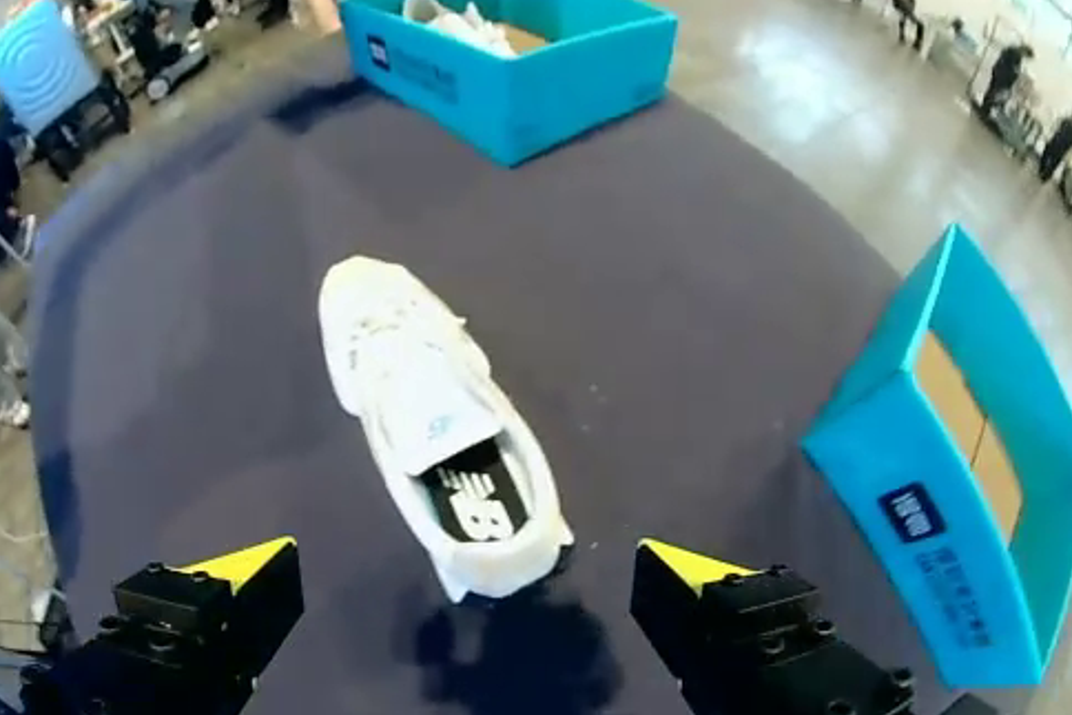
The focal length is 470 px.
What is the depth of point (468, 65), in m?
0.398
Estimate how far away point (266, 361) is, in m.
0.394
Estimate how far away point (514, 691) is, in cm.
26.8
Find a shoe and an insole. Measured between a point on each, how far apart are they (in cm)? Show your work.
Shoe: pixel (466, 421), depth: about 26.5 cm
Insole: pixel (470, 488), depth: about 29.5 cm
Difference across the image: about 4.6 cm
Depth difference = 29.5 - 26.5 = 3.0 cm
Straight-line distance = sqrt(difference across the image^2 + depth difference^2) = sqrt(4.6^2 + 3.0^2) = 5.5 cm
